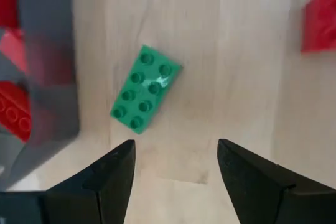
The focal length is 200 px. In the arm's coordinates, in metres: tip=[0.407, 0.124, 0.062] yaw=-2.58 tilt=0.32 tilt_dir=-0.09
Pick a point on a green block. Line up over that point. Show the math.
Green block: at (146, 89)
Spot straight below the gripper: (193, 126)
Offset right in the picture: about -0.032 m
Offset up in the picture: about 0.031 m
Picture right, in the arm's axes = (cos(yaw), sin(yaw)) = (cos(-2.58), sin(-2.58)) = (-0.846, -0.533)
Picture up, in the arm's axes = (-sin(yaw), cos(yaw)) = (0.533, -0.846)
Move = offset right * picture right + offset up * picture up = -0.032 * (-0.846, -0.533) + 0.031 * (0.533, -0.846) = (0.044, -0.009) m
New position = tip + move = (0.407, 0.124) + (0.044, -0.009) = (0.451, 0.115) m
Length of the move = sqrt(0.044^2 + (-0.009)^2) = 0.045 m
Lined up before moving (within 0.02 m)? 0.045 >= 0.02, so no
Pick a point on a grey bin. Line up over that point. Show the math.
Grey bin: at (42, 93)
Spot straight below the gripper: (193, 126)
Offset right in the picture: about -0.104 m
Offset up in the picture: about 0.029 m
Picture right, in the arm's axes = (cos(yaw), sin(yaw)) = (cos(-2.58), sin(-2.58)) = (-0.846, -0.533)
Picture up, in the arm's axes = (-sin(yaw), cos(yaw)) = (0.533, -0.846)
Move = offset right * picture right + offset up * picture up = -0.104 * (-0.846, -0.533) + 0.029 * (0.533, -0.846) = (0.103, 0.031) m
New position = tip + move = (0.407, 0.124) + (0.103, 0.031) = (0.510, 0.155) m
Length of the move = sqrt(0.103^2 + 0.031^2) = 0.108 m
Lined up before moving (within 0.02 m)? 0.108 >= 0.02, so no
